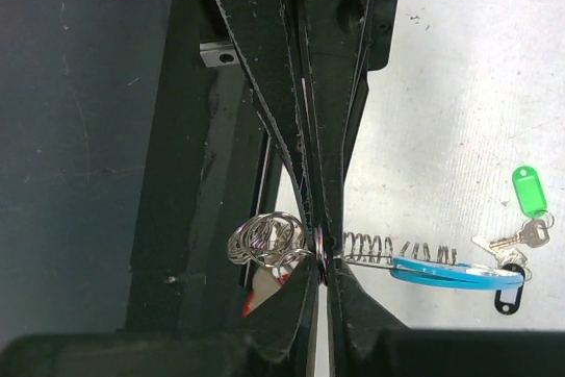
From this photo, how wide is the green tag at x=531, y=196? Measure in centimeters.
2.2 cm
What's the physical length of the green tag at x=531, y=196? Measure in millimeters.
48 mm
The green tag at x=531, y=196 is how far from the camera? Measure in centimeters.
37.8 cm
